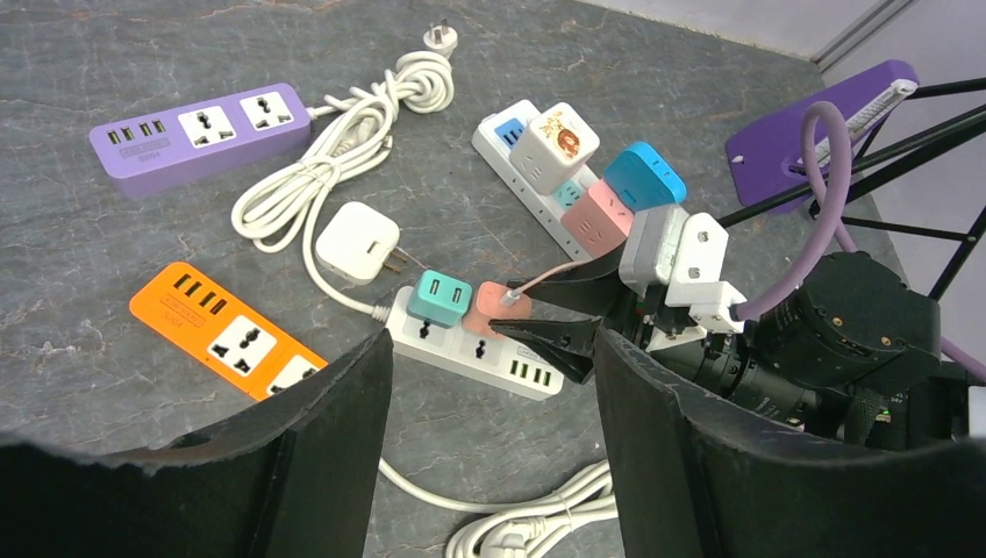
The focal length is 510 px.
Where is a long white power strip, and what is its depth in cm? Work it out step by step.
Location: (494, 360)
Endpoints: (389, 312), (549, 395)
Apparent size = √((549 - 389)² + (395 - 312)²) = 180 px
Actual size ≈ 15.0 cm
Distance = focal length × actual size / apparent size = 510 × 15.0 / 180 = 42.5 cm
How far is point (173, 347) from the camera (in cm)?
36.8
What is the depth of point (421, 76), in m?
0.481
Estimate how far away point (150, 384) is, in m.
0.355
